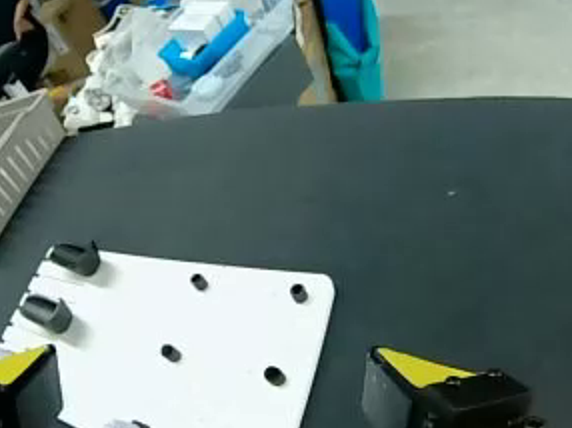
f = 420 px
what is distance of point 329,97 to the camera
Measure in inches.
about 48.9 inches

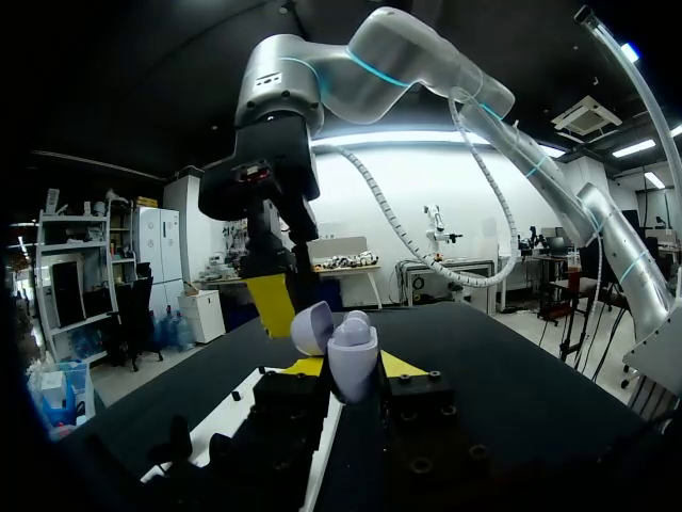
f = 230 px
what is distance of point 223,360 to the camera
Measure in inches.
about 14.5 inches

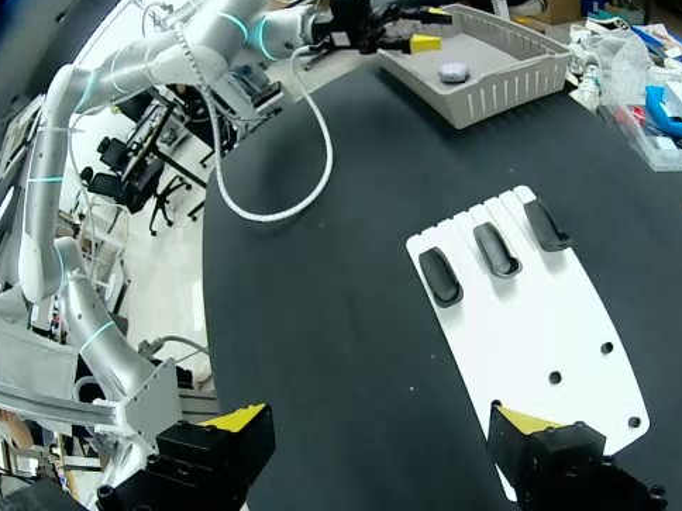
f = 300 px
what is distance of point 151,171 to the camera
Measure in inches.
about 93.3 inches

